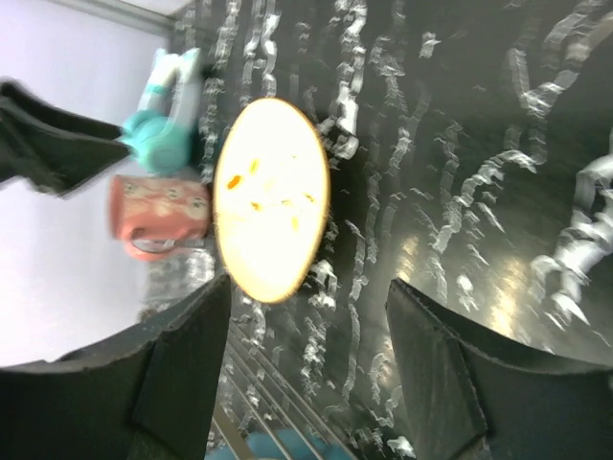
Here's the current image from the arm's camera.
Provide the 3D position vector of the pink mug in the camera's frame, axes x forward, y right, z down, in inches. (19.1, -7.7, -1.1)
